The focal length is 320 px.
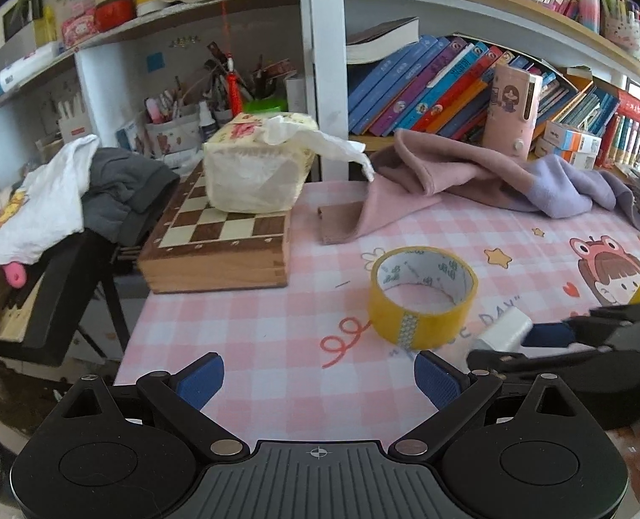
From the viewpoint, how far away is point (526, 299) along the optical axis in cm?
27.2

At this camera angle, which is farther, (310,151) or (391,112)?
(391,112)

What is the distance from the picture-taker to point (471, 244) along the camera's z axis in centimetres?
34.0

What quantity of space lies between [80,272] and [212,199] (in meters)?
0.213

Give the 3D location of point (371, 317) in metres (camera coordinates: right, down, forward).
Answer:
(0.043, 0.048, 0.259)

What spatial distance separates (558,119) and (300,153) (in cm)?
53.8

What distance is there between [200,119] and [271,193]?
0.363 meters

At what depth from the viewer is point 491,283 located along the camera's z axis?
0.291m

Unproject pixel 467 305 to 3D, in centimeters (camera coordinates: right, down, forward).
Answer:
(11.3, 3.4, 22.1)

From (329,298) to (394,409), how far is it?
11.8 cm

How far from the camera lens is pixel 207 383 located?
0.379 ft

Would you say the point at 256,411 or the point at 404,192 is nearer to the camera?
the point at 256,411

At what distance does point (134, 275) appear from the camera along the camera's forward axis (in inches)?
29.49

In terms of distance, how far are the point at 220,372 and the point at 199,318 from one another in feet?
0.528

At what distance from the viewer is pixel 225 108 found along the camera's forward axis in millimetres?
543

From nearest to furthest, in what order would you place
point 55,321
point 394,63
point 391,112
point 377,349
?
point 377,349 → point 55,321 → point 394,63 → point 391,112

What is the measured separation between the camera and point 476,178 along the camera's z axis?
15.18 inches

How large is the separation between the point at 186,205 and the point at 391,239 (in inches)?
9.36

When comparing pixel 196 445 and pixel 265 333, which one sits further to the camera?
pixel 265 333

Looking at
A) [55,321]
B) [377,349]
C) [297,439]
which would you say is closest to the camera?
[297,439]

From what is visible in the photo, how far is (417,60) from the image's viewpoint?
0.421m

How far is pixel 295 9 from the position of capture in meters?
0.504

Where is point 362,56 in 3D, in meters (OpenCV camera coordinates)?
(0.060, -0.289, 0.377)
